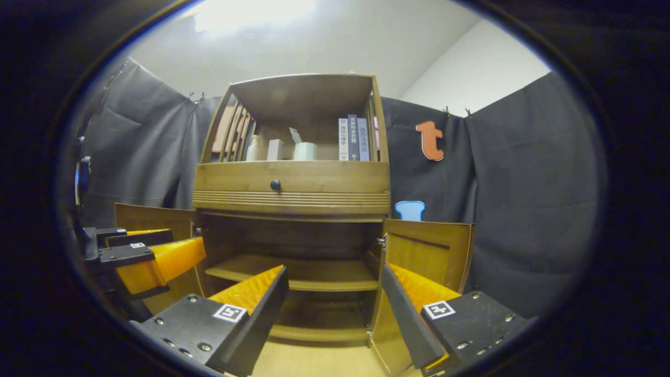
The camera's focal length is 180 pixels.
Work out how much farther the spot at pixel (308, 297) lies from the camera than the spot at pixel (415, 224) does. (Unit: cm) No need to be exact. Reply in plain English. Around 41 centimeters deeper.
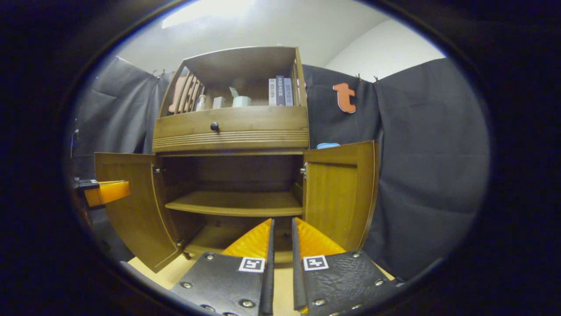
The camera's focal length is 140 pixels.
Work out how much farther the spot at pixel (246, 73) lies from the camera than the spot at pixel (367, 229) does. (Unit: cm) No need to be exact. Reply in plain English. Around 51 centimeters deeper.
